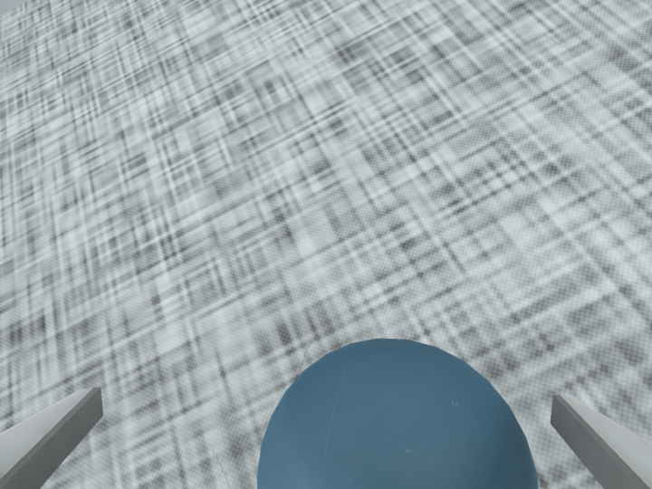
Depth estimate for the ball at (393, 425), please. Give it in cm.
9
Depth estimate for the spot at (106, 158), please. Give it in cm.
24
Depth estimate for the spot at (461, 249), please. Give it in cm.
17
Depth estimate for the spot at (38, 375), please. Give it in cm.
19
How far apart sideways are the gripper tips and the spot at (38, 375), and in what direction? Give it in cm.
12 to the left
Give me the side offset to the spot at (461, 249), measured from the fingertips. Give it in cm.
5 to the right
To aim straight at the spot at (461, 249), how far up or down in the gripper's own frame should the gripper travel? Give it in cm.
2 up
